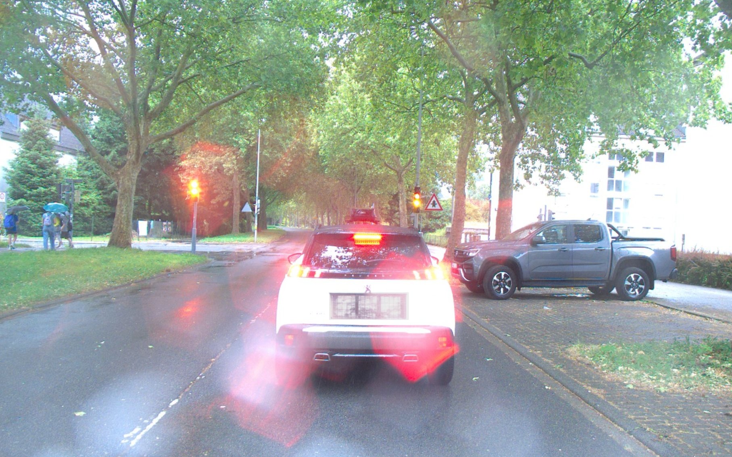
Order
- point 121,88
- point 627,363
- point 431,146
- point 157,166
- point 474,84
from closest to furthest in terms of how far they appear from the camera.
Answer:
1. point 627,363
2. point 474,84
3. point 121,88
4. point 431,146
5. point 157,166

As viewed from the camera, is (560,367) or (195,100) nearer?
(560,367)

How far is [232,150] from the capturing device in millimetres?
54568

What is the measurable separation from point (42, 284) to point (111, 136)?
4754cm

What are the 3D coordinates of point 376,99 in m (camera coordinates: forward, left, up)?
(30.66, -0.49, 5.80)

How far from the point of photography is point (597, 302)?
14.7 m

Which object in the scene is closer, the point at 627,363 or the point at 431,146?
the point at 627,363

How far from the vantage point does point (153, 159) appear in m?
63.7

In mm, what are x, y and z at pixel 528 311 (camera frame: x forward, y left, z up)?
(12653, -3180, -1548)

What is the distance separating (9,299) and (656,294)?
47.0 feet

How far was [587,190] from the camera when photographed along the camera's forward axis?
54493 millimetres

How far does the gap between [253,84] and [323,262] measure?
2701 cm

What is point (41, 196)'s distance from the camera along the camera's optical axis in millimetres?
48167

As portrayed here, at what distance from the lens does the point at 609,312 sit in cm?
1289

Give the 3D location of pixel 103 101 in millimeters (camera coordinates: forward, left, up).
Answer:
(29093, 11636, 5349)

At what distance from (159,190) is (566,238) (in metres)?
56.3

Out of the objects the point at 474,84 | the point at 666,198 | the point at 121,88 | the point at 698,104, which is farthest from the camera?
the point at 666,198

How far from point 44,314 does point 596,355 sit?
8.67 meters

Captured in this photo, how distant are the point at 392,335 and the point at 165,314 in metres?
6.41

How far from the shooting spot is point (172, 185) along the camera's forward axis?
2575 inches

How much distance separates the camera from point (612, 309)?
13350mm

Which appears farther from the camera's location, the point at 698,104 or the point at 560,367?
the point at 698,104

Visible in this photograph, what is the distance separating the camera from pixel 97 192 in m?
56.3
